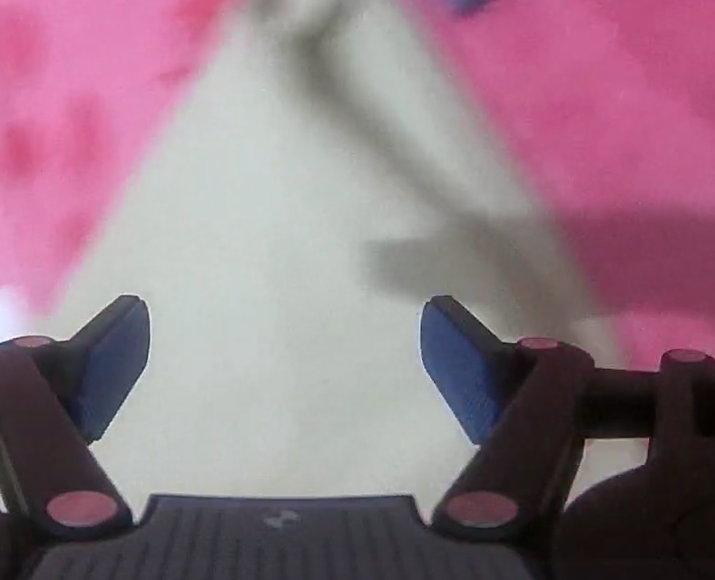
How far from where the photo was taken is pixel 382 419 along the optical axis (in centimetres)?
24.1

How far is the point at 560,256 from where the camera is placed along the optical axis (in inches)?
7.88

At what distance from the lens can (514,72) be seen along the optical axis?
19.5 centimetres

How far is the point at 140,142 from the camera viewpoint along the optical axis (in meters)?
0.314

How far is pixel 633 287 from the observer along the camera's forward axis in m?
0.189

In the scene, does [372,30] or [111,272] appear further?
[111,272]

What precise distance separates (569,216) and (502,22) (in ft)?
0.205

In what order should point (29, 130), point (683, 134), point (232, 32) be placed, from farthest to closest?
point (29, 130) → point (232, 32) → point (683, 134)

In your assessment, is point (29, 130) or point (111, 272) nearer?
point (111, 272)

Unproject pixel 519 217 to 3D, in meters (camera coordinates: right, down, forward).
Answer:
(0.049, -0.021, 0.201)

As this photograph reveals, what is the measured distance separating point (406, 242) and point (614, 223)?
67 millimetres

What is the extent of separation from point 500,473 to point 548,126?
0.479 feet

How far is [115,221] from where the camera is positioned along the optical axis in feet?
1.032

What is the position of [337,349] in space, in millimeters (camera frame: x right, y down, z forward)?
(-7, 22, 245)

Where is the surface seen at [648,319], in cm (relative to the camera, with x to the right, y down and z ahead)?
(8.6, 1.2, 18.9)

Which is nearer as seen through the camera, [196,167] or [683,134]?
[683,134]

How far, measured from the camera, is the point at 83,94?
1.102 feet

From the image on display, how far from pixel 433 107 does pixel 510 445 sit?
142 millimetres

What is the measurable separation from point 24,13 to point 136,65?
12.8 centimetres

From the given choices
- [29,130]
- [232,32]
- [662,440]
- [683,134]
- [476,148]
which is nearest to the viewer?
[662,440]

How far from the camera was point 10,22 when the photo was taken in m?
0.369

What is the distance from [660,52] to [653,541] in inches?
5.96

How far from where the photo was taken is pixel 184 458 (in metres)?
0.320
